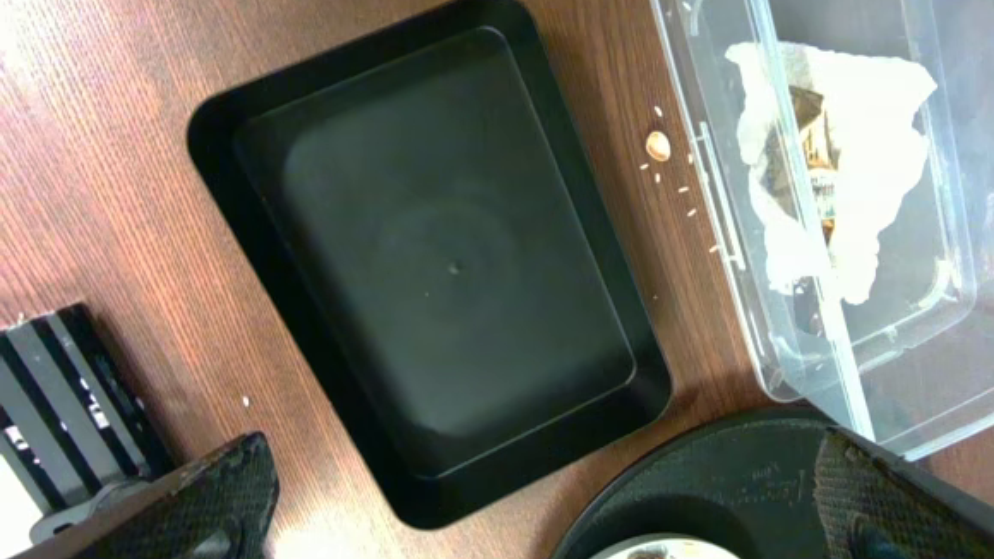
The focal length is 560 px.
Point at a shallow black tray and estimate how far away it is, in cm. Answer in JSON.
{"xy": [389, 160], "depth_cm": 32.9}
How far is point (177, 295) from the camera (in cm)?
31.9
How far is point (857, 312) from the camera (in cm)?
41.5
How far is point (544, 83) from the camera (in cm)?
32.7
